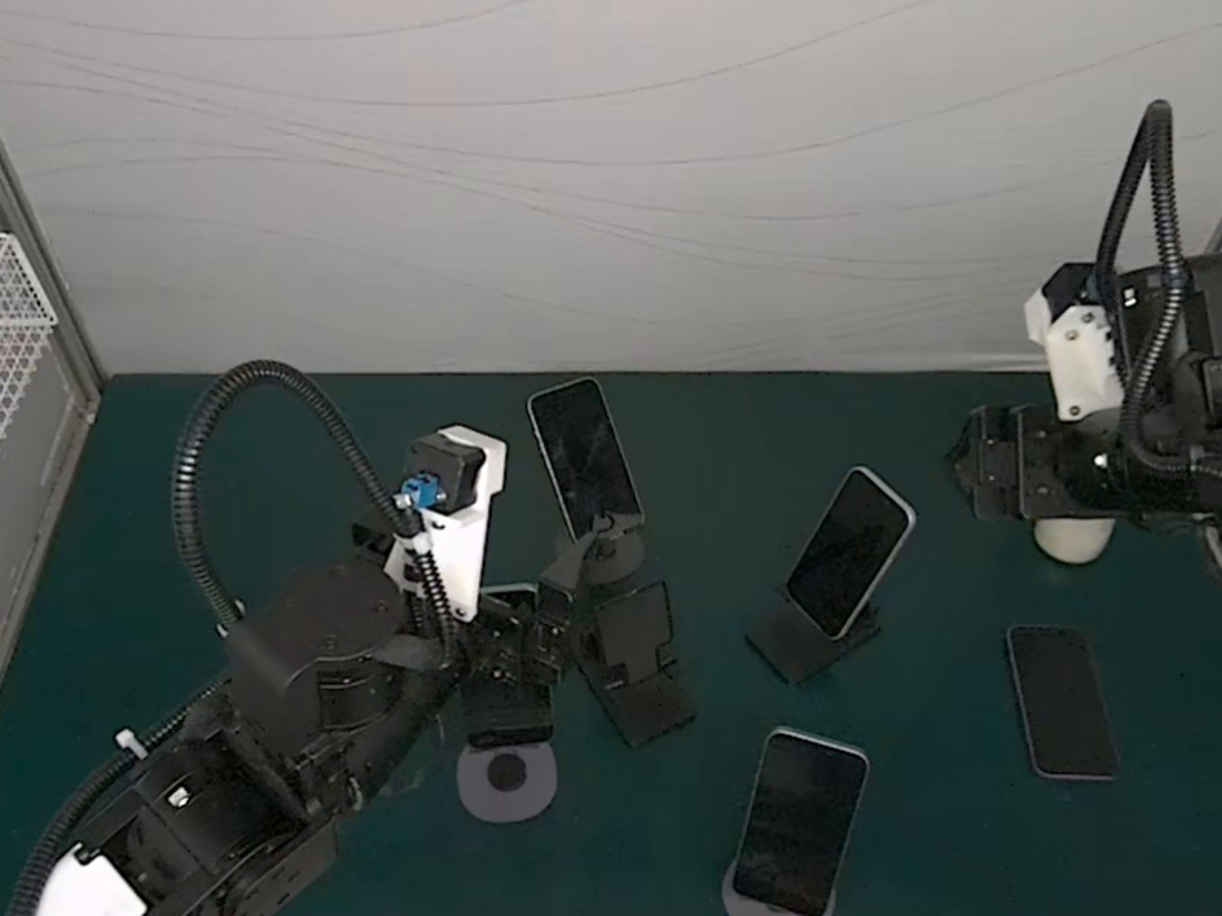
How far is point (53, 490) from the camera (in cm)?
119.3
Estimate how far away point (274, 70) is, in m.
0.994
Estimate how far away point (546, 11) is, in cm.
94.5
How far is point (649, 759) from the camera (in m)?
0.951
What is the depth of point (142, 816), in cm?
48.1
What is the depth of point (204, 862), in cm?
46.7
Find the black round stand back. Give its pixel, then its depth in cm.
(606, 564), 109.2 cm
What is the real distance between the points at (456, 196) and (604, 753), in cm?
54.6
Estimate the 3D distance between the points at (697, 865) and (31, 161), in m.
0.877
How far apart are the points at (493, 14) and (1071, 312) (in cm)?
54.9
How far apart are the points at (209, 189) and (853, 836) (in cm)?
81.3
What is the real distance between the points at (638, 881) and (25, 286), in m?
0.641
